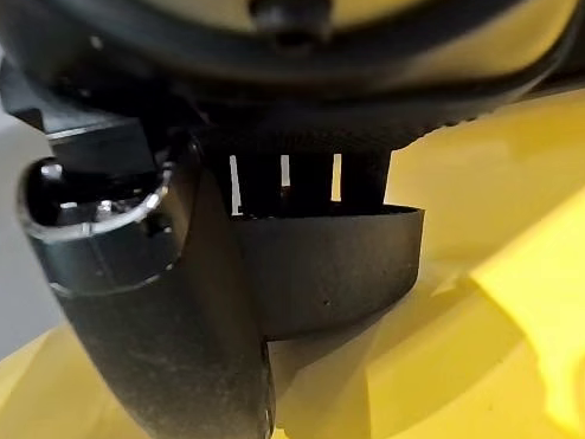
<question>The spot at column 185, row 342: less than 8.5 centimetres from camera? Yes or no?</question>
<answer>Yes</answer>
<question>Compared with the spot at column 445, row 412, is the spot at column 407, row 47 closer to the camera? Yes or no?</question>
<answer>Yes</answer>
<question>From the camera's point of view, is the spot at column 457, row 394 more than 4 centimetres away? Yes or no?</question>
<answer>Yes</answer>
